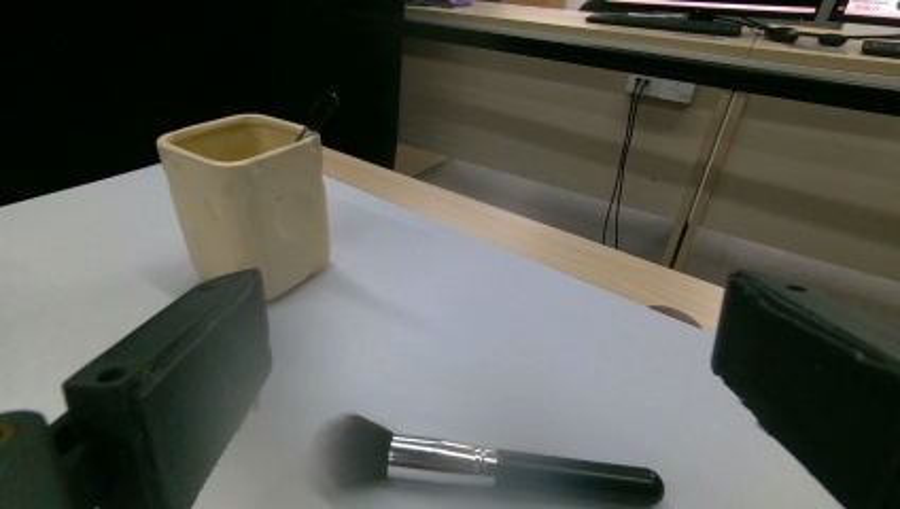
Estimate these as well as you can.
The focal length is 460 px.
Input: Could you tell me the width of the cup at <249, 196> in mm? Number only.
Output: 98
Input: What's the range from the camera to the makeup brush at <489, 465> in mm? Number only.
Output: 214
